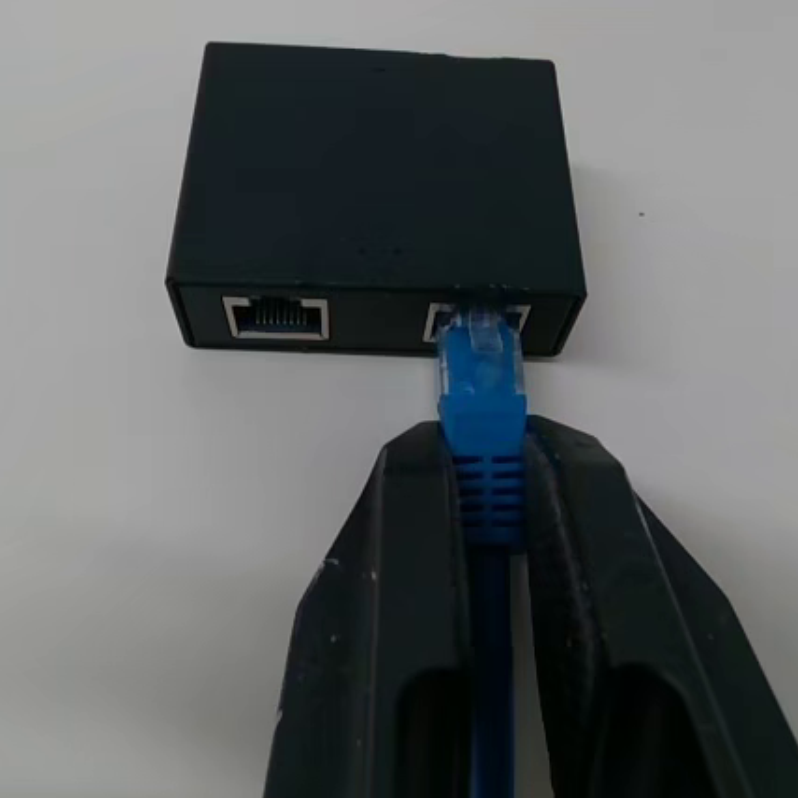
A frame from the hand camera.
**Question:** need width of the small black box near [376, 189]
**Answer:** 5.5 cm

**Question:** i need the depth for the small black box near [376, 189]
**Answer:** 10.3 cm

